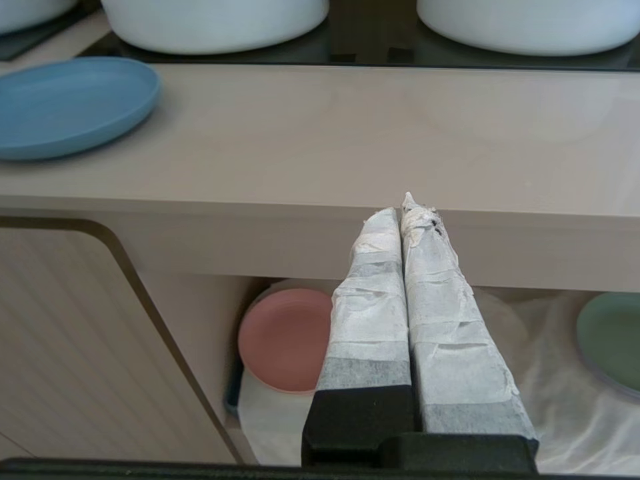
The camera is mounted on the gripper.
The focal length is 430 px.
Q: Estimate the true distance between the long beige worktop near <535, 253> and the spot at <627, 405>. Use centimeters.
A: 46
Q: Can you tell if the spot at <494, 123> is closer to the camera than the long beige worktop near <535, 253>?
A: no
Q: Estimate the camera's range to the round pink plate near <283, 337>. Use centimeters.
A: 76
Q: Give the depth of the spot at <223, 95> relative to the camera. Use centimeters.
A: 49
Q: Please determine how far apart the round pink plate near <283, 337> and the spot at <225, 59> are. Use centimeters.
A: 45
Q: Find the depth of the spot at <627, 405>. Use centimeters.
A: 61
